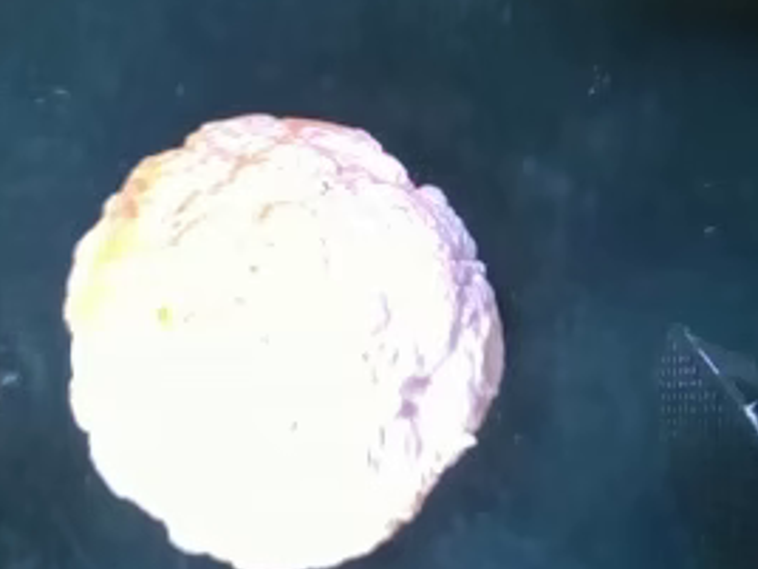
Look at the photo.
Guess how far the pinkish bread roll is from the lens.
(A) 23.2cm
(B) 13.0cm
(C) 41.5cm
B
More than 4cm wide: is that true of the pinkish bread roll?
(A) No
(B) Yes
B
